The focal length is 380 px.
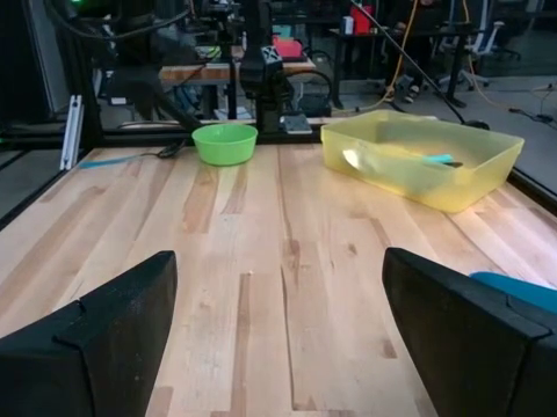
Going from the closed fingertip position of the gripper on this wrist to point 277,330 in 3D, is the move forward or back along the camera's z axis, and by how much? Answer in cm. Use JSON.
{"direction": "forward", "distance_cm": 22.4}

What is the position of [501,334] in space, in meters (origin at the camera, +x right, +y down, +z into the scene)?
(0.041, 0.023, 0.072)

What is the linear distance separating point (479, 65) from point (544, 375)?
551.0 centimetres

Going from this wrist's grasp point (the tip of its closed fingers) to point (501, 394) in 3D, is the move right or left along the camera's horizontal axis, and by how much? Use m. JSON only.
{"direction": "right", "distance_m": 0.038}

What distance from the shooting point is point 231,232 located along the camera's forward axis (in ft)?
1.555

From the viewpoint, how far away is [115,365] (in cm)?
6.8

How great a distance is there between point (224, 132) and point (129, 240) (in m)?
0.319

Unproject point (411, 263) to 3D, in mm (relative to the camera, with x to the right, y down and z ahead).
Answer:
(36, 15, 104)

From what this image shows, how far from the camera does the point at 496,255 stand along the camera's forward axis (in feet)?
1.429

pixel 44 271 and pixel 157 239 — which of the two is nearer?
pixel 44 271

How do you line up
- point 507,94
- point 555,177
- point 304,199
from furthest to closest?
point 507,94 → point 555,177 → point 304,199

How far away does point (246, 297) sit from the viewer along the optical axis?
0.370 meters

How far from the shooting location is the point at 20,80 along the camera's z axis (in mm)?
3092

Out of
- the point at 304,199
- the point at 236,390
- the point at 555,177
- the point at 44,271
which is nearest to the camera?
the point at 236,390

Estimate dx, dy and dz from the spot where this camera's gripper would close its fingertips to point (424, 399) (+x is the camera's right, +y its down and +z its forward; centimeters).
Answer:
(10.2, 12.0, 17.1)

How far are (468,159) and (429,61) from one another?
378.5 cm

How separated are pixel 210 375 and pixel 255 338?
5.1 centimetres

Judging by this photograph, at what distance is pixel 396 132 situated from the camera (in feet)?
2.415

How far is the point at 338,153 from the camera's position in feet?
2.030

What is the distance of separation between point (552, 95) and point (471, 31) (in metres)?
1.170

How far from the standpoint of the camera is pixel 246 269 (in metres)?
0.408

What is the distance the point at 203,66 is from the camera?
1.672 m

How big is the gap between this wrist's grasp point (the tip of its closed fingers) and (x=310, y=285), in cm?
28.5

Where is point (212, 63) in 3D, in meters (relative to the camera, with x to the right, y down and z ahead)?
(-0.304, -0.673, 1.722)

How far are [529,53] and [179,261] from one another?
18.203ft

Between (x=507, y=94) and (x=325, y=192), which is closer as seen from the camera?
(x=325, y=192)
